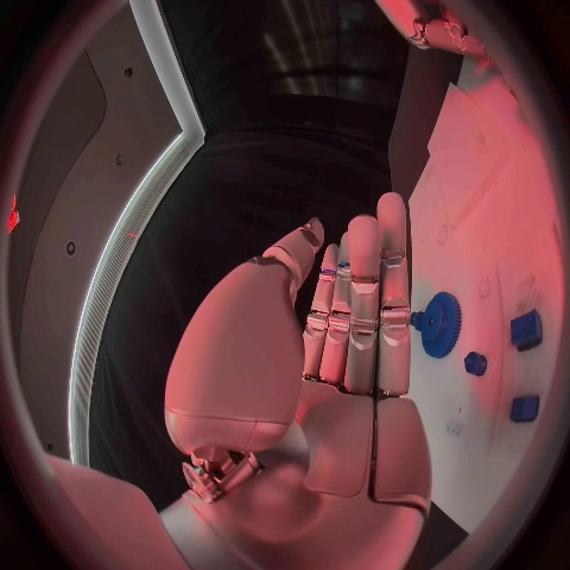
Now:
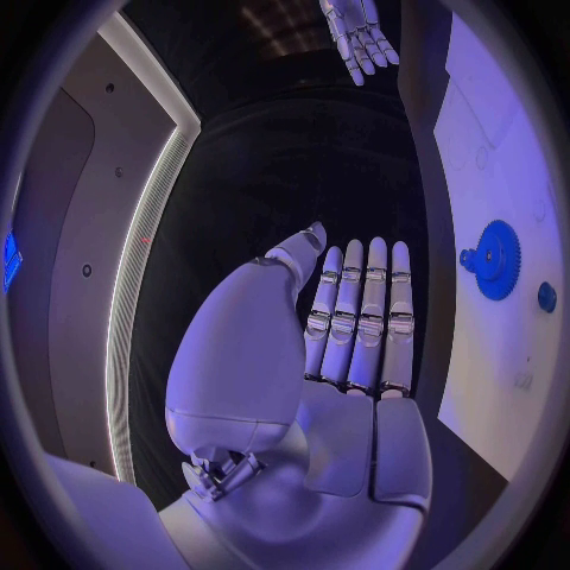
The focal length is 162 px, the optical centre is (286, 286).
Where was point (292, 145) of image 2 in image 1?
[286, 181]
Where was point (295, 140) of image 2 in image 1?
[289, 177]
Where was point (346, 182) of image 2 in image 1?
[330, 226]
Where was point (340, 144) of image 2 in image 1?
[330, 189]
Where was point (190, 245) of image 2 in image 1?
[175, 253]
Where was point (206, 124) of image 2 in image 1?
[210, 137]
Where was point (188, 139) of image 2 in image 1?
[190, 148]
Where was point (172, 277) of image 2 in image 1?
[153, 280]
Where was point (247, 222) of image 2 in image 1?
[233, 245]
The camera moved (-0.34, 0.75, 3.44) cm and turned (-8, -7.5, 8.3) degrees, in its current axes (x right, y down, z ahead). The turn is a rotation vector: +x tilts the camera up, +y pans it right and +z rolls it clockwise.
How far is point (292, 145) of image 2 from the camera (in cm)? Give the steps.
In image 1: (286, 181)
Lens distortion: too large to triangulate
Estimated depth ≈ 74.8 cm
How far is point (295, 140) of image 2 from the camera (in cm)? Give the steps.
In image 1: (289, 177)
Lens distortion: too large to triangulate
Estimated depth ≈ 74.7 cm
